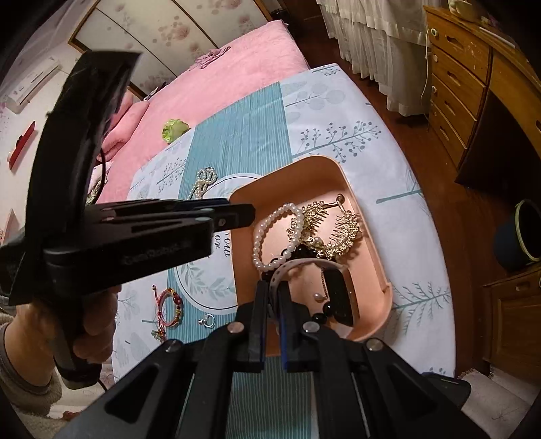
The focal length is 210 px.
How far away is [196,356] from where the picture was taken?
0.066 meters

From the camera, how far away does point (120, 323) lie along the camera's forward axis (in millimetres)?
350

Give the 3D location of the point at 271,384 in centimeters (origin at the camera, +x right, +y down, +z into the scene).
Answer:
(0.1, 16.7, 18.3)

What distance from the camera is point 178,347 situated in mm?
65

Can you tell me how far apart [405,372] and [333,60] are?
2.111 meters

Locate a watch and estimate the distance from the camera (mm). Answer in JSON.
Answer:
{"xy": [342, 297], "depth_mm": 133}

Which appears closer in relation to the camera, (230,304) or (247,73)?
(230,304)

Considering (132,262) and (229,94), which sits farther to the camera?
(229,94)

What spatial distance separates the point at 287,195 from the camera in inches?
9.48

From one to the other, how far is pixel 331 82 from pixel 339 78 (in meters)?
0.021

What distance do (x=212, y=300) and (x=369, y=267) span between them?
0.194 meters

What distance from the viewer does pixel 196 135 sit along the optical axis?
42.9 centimetres

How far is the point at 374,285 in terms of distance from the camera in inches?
6.86

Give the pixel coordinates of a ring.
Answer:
(208,321)

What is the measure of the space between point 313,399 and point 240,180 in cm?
30.3

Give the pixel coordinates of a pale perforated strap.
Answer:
(299, 262)

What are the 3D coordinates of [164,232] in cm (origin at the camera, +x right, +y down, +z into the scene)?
(-4.3, 0.0, 7.5)

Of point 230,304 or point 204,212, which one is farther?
point 230,304

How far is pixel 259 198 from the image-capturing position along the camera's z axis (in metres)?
0.243

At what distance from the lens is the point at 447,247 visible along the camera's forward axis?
63.2 centimetres
